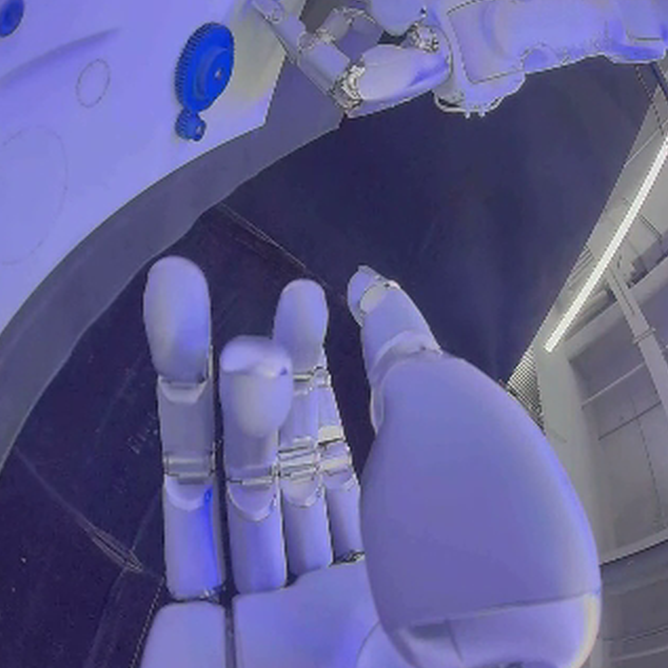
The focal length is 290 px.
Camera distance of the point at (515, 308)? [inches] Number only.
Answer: 39
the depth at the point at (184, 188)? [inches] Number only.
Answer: 11
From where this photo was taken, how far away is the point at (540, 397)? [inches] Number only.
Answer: 63
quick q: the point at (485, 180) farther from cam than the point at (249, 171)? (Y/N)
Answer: Y
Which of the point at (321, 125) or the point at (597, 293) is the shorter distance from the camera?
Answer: point at (321, 125)
